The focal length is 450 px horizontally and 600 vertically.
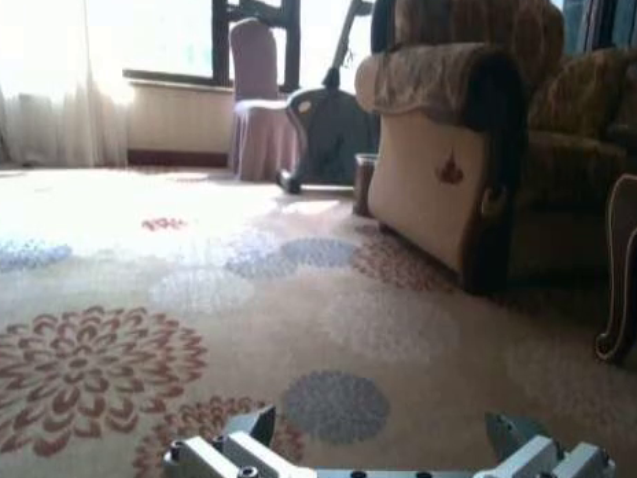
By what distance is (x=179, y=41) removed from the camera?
3751mm

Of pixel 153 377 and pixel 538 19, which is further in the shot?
pixel 538 19

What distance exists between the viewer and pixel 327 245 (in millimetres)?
2070

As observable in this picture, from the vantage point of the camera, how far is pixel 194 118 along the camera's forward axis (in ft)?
12.187

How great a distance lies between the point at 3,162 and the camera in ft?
10.622

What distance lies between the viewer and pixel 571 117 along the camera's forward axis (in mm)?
1942

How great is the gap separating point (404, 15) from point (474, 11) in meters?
0.343

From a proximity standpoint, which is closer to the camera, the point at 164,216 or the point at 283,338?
the point at 283,338

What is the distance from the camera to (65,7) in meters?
3.250

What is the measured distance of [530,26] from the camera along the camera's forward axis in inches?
86.69

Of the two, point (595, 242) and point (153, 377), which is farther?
point (595, 242)

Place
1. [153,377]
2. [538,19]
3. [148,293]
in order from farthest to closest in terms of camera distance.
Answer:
1. [538,19]
2. [148,293]
3. [153,377]

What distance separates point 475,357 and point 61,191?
2433mm

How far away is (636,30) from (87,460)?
354.9cm

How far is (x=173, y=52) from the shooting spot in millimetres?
3754

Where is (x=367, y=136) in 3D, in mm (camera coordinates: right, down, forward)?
(358, -551, 3247)

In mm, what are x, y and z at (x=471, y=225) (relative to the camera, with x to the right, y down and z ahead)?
(564, -36, 1603)

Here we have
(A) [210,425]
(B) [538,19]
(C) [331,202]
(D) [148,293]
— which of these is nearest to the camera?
(A) [210,425]

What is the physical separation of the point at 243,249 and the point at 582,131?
1.540 metres

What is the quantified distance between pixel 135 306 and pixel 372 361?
0.740 metres

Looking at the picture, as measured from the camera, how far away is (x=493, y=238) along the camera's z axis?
160.9 cm

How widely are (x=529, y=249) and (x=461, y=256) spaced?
28.2 centimetres

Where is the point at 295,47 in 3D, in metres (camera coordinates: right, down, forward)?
(-0.188, -1.250, 4.010)
